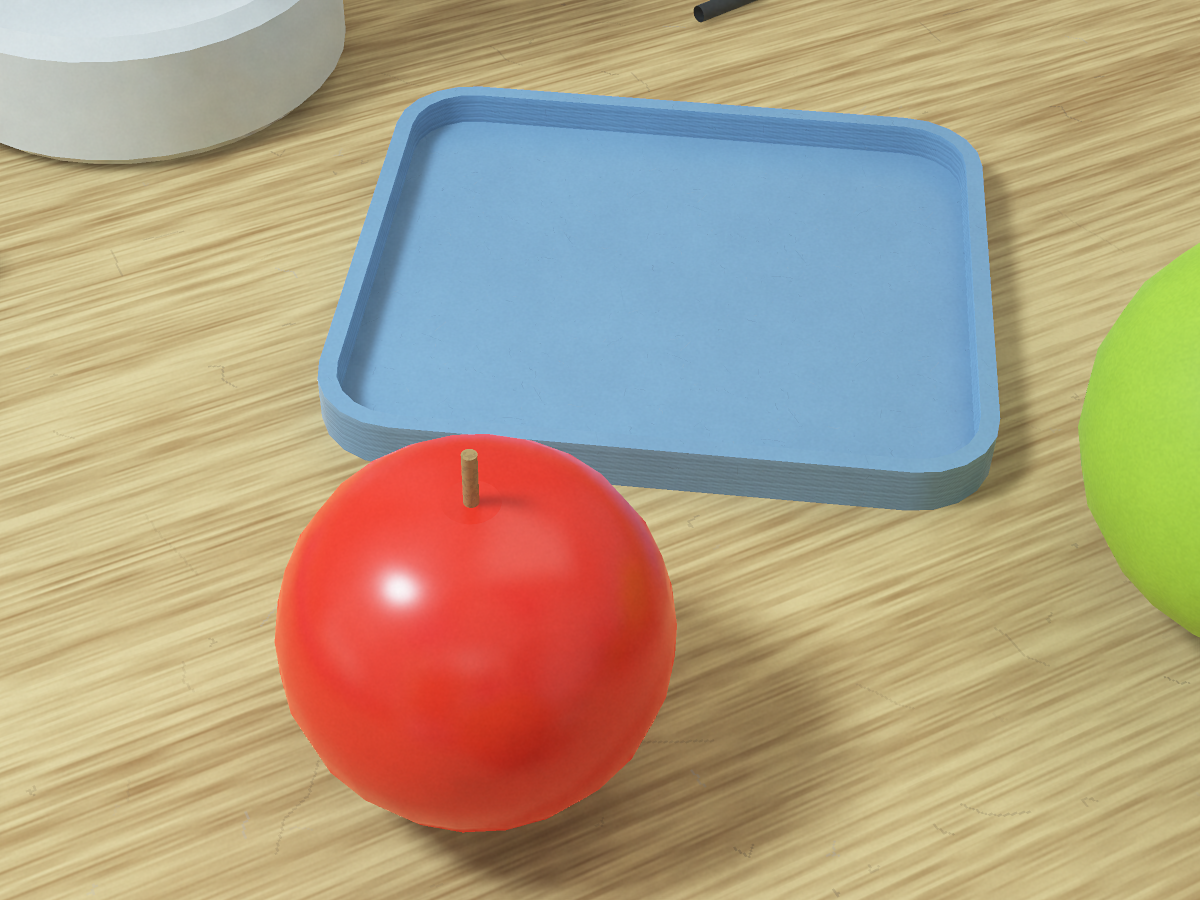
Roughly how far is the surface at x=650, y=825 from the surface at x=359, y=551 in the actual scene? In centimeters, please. Roughly 7.3cm.
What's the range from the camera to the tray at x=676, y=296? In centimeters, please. Looks like 40.8cm.
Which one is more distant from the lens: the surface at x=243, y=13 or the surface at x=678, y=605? The surface at x=243, y=13, by depth.
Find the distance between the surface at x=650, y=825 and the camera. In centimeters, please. I'd estimate 31.2cm.
